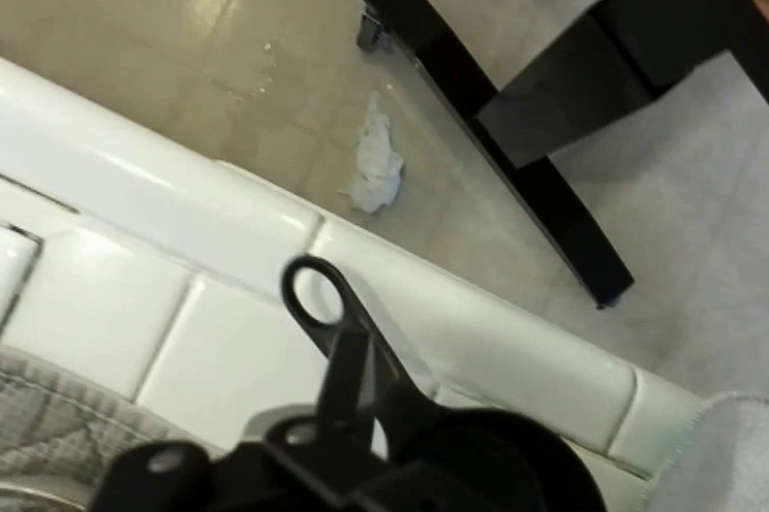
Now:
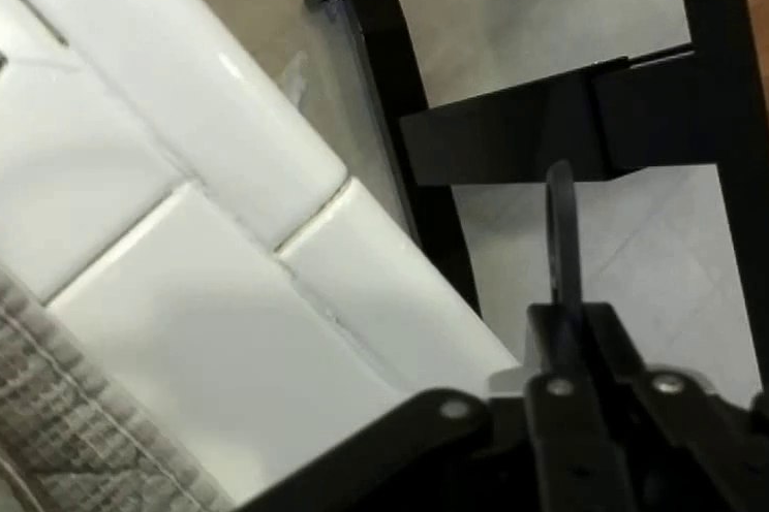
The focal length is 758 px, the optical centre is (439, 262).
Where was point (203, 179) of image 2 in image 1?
[208, 268]
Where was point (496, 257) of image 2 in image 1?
[625, 204]
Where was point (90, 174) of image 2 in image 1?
[128, 296]
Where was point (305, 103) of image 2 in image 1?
[394, 136]
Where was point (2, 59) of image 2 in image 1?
[41, 240]
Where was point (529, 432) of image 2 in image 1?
on the gripper
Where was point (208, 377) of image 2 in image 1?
[269, 414]
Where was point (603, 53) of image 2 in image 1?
out of view
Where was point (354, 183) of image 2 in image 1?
[325, 224]
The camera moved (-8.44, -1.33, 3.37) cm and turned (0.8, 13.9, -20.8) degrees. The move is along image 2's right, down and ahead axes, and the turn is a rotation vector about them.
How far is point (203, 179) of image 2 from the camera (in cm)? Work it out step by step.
Same point in image 1: (208, 268)
Lens distortion: small
Without the rotation = (208, 268) rotated by (-0.8, -13.9, 20.8) degrees = (4, 152)
Disparity in x = 4 - 203 = -199 px
Pixels from centre = 4 - 439 = -435 px
Depth = (focal length * move right - pixels from centre * move ahead) / disparity = (758 * (-8.44) - (-435) * 3.37) / (-199) = (-6397.52 - (-1465.95)) / (-199) = -4931.57 / (-199) = 24.8 cm
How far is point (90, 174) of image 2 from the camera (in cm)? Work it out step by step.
Same point in image 1: (128, 296)
Lens distortion: small
Without the rotation = (128, 296) rotated by (-0.8, -13.9, 20.8) degrees = (-104, 147)
Disparity in x = -104 - 90 = -194 px
Pixels from centre = -104 - 439 = -543 px
Depth = (focal length * move right - pixels from centre * move ahead) / disparity = (758 * (-8.44) - (-543) * 3.37) / (-194) = (-6397.52 - (-1829.91)) / (-194) = -4567.61 / (-194) = 23.5 cm
